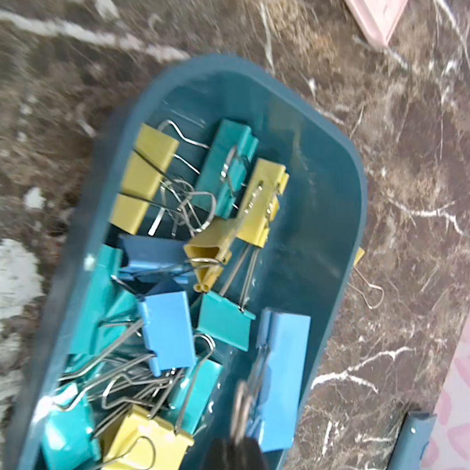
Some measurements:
true width of the blue clip at (164, 305) ... 1.1 inches
the teal clip at (229, 159) camera distance ... 8.7 inches
the blue clip at (164, 305) range from camera ... 8.3 inches
